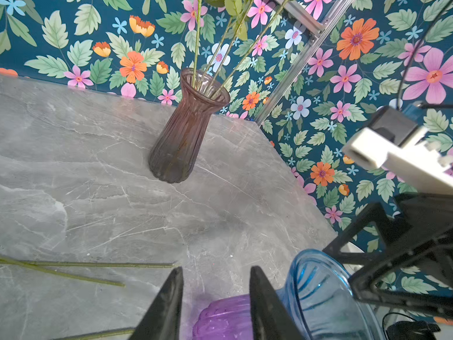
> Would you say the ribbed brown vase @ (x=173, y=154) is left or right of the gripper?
left
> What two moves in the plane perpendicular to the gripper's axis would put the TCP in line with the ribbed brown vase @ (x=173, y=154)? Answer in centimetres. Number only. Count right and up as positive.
[-9.6, -7.9]
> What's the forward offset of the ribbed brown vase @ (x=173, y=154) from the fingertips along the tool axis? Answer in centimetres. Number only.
31.3
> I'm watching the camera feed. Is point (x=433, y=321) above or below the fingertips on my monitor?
below
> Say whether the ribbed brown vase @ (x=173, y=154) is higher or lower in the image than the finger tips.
higher
